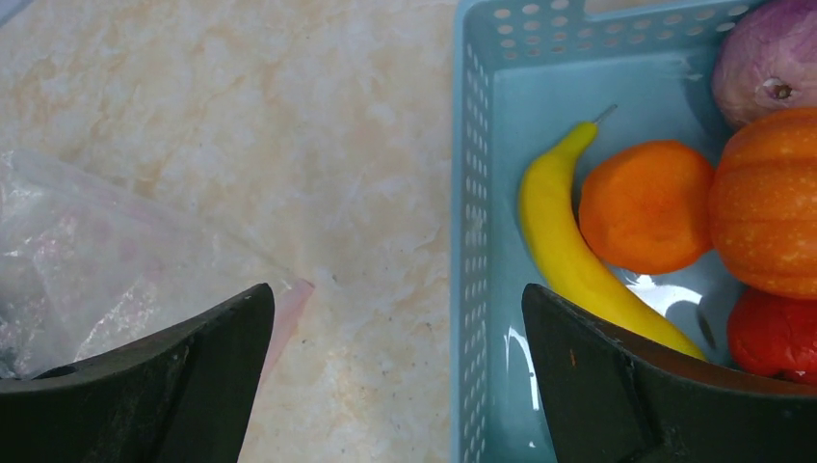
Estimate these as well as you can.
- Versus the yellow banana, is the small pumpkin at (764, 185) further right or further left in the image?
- Right.
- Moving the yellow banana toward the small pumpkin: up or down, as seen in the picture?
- Up.
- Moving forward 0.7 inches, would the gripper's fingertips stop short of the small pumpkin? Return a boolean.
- True
